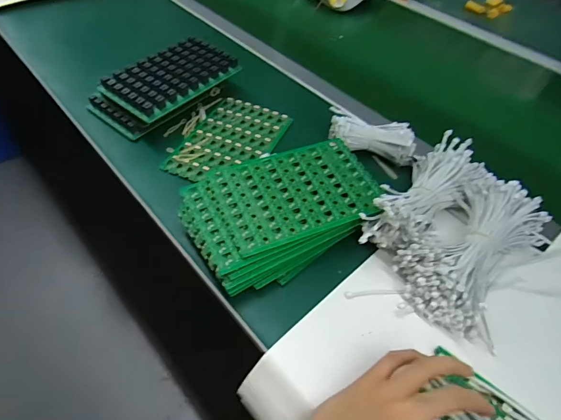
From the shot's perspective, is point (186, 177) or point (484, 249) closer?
point (484, 249)

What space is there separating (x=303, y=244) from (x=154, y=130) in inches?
11.40

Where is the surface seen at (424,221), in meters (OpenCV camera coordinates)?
(0.149, 0.012, 0.400)

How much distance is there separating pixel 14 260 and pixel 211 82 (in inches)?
43.90

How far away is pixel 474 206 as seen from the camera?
1.487 feet

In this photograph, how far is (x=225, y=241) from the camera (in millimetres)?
391

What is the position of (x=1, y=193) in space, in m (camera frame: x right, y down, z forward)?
(-0.973, -0.058, 1.267)

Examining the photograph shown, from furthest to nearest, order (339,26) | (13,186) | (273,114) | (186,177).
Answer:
(13,186), (339,26), (273,114), (186,177)

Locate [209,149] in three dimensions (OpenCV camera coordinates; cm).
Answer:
(-10.0, -8.4, 52.3)

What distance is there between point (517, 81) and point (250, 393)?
1.24 meters

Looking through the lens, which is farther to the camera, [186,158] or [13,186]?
[13,186]

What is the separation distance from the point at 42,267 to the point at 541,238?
4.602ft

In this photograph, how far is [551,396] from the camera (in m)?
0.44

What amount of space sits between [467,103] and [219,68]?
105.3cm

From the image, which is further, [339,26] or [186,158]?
[339,26]

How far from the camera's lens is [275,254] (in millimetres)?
392

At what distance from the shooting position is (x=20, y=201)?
1.28m

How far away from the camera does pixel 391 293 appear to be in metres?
0.41

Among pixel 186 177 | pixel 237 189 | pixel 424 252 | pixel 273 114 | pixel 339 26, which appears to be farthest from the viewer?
pixel 339 26

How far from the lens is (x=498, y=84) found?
1.24 meters

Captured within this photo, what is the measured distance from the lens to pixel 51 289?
1250 mm

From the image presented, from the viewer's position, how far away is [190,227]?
41.3cm

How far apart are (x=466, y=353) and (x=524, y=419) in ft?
0.22
